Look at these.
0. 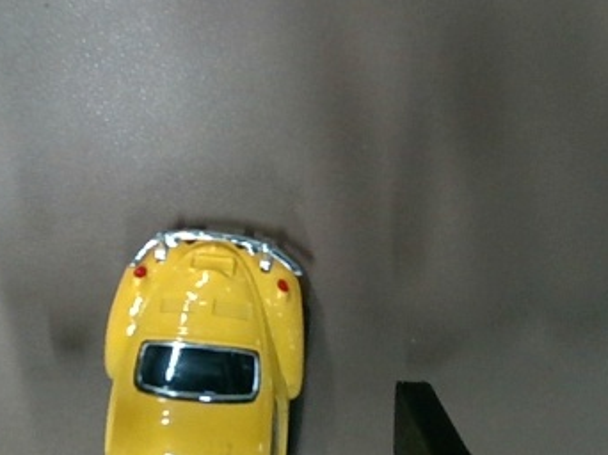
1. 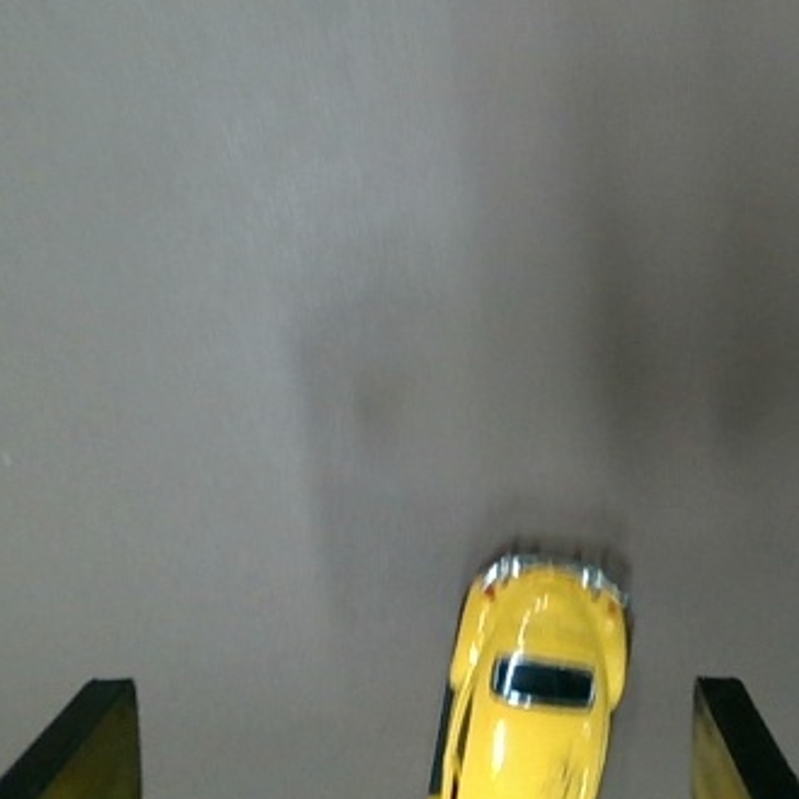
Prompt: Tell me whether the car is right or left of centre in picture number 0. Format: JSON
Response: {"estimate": "left"}

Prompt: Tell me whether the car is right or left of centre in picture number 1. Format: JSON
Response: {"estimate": "right"}

